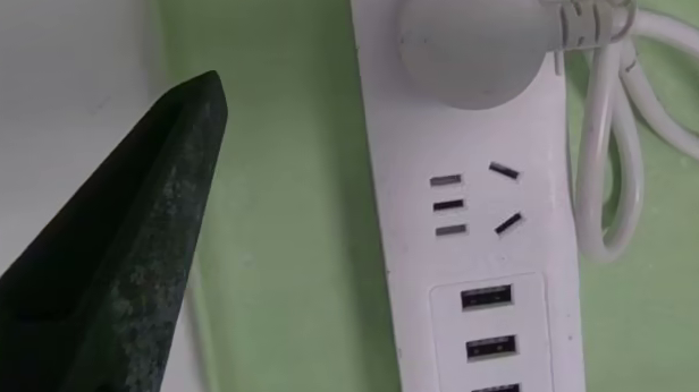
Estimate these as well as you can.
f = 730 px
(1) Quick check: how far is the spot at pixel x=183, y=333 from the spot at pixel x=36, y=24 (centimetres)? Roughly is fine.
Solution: 9 centimetres
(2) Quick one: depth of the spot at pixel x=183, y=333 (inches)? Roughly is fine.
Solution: 9 inches
